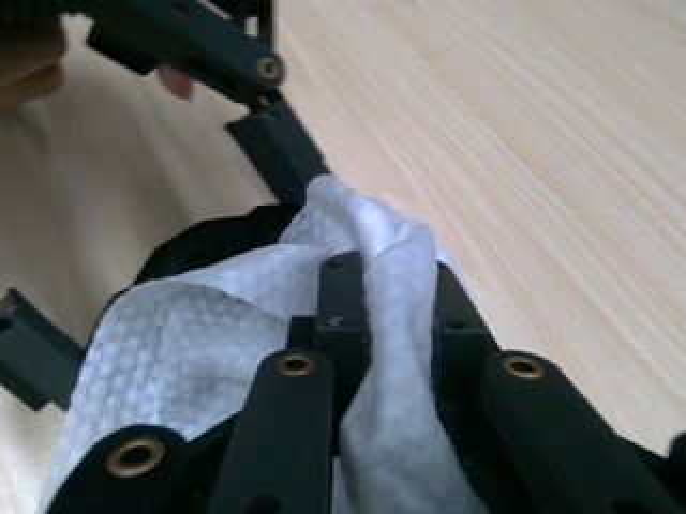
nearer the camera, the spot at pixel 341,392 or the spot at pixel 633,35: The spot at pixel 341,392
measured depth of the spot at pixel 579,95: 24.2 centimeters
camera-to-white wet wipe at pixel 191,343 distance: 8.7 centimeters
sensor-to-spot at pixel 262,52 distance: 11.4 centimeters
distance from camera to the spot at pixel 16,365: 9.1 centimeters
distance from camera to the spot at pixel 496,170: 20.3 centimeters
